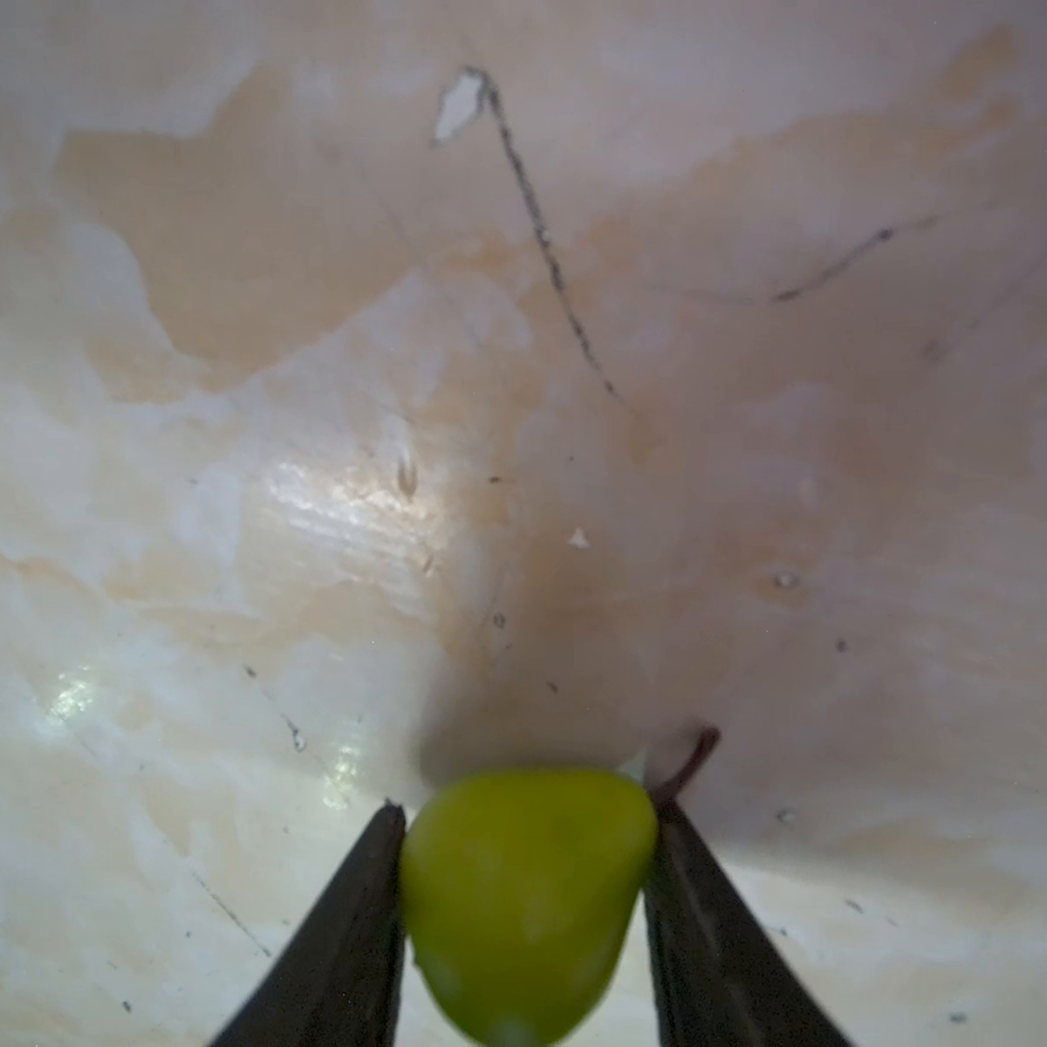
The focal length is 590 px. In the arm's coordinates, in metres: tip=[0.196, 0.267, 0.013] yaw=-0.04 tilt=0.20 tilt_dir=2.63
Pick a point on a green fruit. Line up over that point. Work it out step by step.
Green fruit: pixel (525, 852)
Where the gripper would land: (518, 832)
Error right in the picture ≈ 0.003 m
Error up in the picture ≈ 0.013 m (measured parallel to the ground, though from here the point appears below the landing spot)
Picture right, in the arm's axes = (cos(yaw), sin(yaw)) = (cos(-0.04), sin(-0.04)) = (0.999, -0.040)
Picture up, in the arm's axes = (-sin(yaw), cos(yaw)) = (0.040, 0.999)
Move = error right × picture right + error up × picture up = 0.003 × (0.999, -0.040) + 0.013 × (0.040, 0.999) = (0.004, 0.013) m
Goal = tip + move = (0.196, 0.267) + (0.004, 0.013) = (0.200, 0.280) m
Length of the move = √(0.004² + 0.013²) = 0.014 m
Lined up before the move (within 0.02 m)? 0.014 < 0.02, so yes
